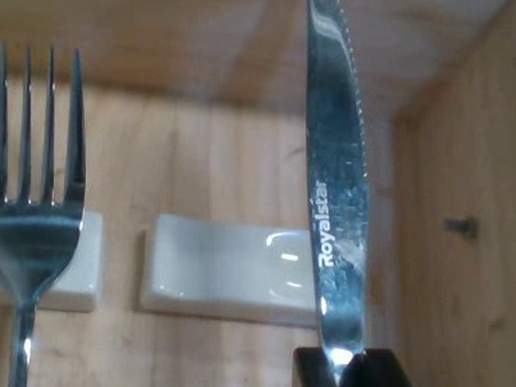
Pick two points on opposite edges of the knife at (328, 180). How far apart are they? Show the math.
True span ≈ 1.4 cm
Endpoints: (307, 181), (366, 179)
Span in the image = √((366 − 307)² + (181 − 179)²) = 59 px
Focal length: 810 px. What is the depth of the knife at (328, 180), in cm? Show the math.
Depth = focal length × true span ÷ span in the image = 810 × 1.4 ÷ 59 = 19.2 cm
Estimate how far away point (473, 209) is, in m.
0.27
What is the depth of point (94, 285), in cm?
26.8
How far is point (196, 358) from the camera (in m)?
0.28
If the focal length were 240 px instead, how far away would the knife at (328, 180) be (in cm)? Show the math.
Depth = focal length × true span ÷ span in the image = 240 × 1.4 ÷ 59 = 5.7 cm
